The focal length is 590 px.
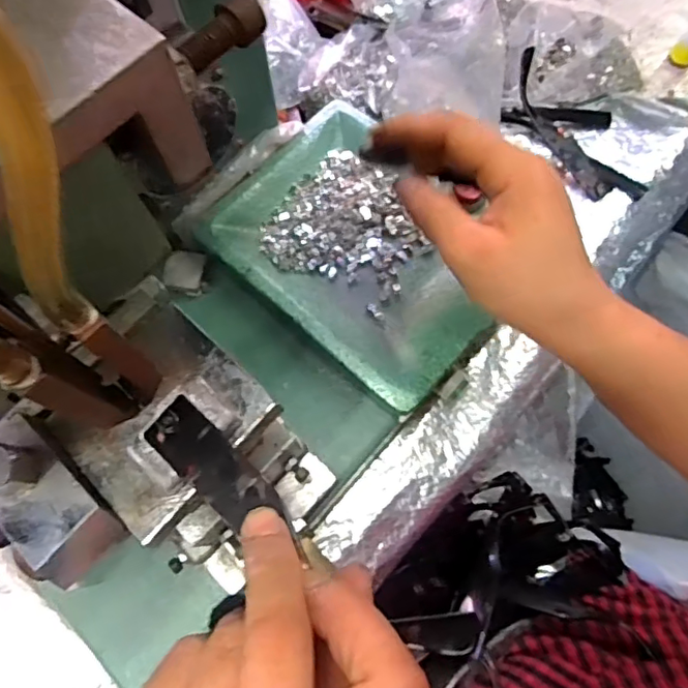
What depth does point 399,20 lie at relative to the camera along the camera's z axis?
556mm

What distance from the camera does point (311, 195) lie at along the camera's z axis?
419 millimetres

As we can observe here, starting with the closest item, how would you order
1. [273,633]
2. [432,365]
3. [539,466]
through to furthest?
[273,633] < [432,365] < [539,466]

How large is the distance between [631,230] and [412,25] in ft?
0.924

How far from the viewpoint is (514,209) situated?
0.913 ft

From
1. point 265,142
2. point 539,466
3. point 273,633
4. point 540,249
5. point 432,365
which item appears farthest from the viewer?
point 539,466

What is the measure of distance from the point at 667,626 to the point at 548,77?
48.1 cm

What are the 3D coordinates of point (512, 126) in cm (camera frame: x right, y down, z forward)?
(15.7, -20.4, 54.2)

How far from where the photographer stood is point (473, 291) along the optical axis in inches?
11.61

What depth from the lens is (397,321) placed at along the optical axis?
39.5cm

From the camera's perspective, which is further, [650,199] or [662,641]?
[650,199]

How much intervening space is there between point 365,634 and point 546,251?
0.601 feet

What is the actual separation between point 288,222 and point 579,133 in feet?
1.059

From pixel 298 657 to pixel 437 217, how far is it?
20.2 centimetres

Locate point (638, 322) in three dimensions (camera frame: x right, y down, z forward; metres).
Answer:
(0.148, -0.012, 0.305)

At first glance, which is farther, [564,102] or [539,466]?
[539,466]

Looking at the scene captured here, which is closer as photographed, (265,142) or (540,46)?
(265,142)

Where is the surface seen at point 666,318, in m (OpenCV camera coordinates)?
(0.445, -0.039, 0.834)

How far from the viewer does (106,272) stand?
0.158 metres

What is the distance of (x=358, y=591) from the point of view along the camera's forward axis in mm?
200

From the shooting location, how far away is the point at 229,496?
22.7cm

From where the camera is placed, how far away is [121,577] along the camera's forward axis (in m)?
0.395

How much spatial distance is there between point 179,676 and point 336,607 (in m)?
0.048
